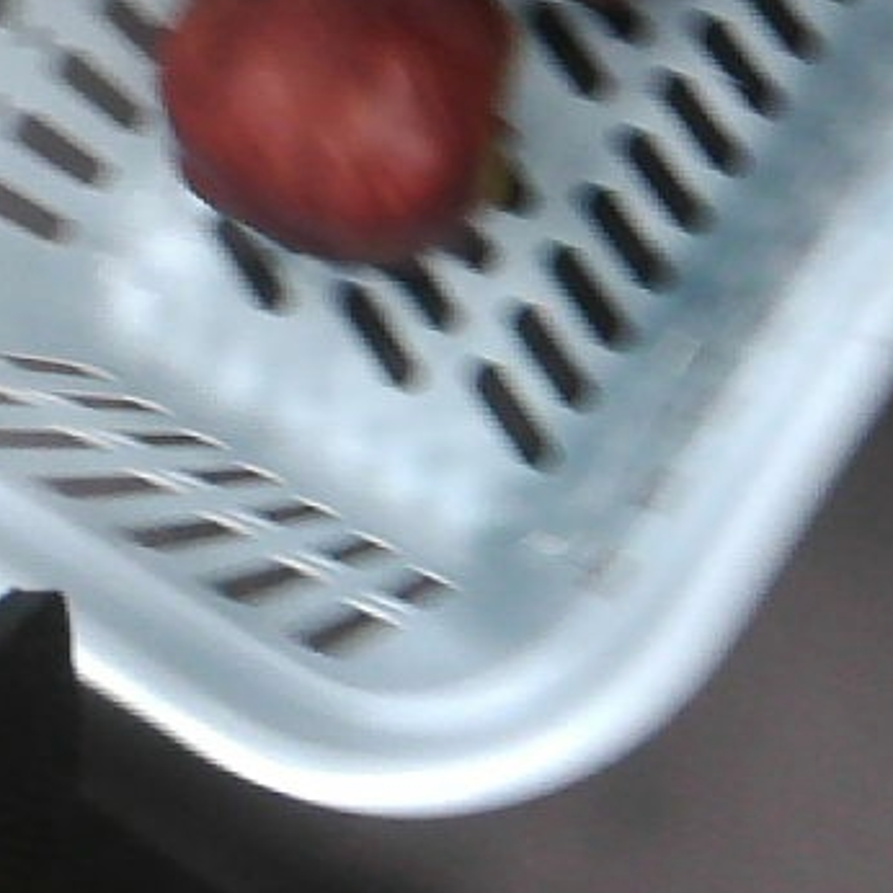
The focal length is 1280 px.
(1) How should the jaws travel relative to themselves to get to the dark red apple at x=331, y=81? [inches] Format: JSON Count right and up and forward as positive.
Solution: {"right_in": -1.8, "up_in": 1.2, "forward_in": 7.0}
